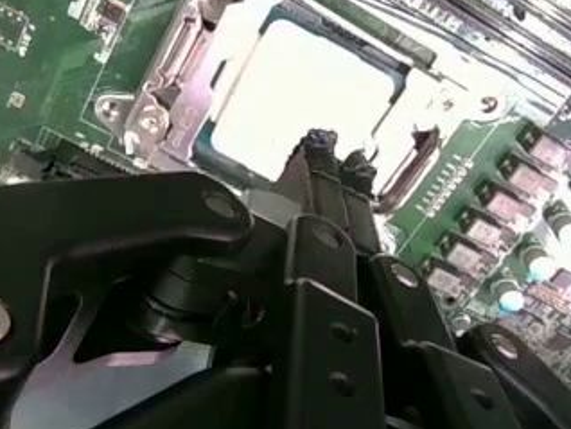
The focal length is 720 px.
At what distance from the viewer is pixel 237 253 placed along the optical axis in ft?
0.370

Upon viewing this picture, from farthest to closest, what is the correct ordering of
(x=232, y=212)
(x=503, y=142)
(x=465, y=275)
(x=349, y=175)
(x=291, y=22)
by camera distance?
(x=465, y=275)
(x=503, y=142)
(x=291, y=22)
(x=349, y=175)
(x=232, y=212)

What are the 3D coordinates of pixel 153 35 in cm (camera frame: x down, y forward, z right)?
(-5.0, 19.8, -3.7)

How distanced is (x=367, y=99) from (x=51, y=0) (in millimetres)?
90

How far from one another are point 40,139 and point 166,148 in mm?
40

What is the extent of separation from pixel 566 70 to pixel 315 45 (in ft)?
0.233

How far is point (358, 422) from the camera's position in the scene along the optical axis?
0.253 ft

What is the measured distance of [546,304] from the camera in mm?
240

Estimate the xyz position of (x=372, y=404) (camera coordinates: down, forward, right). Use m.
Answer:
(0.022, 0.081, 0.010)

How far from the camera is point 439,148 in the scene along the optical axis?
20.7cm

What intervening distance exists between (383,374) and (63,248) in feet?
0.163

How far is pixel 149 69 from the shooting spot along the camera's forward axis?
199mm

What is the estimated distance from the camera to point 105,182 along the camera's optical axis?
102mm

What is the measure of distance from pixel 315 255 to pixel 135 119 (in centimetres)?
10.9

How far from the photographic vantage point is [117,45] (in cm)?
20.0

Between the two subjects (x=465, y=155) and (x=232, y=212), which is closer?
(x=232, y=212)

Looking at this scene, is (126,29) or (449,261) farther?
(449,261)

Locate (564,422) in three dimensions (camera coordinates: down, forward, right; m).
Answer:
(0.031, 0.104, 0.041)

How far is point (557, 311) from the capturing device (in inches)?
9.51

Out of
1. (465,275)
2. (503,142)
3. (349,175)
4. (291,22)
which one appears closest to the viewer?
(349,175)

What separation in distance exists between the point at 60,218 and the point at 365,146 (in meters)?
0.127

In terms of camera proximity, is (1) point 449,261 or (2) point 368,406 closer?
(2) point 368,406

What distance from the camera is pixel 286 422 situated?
0.238 ft
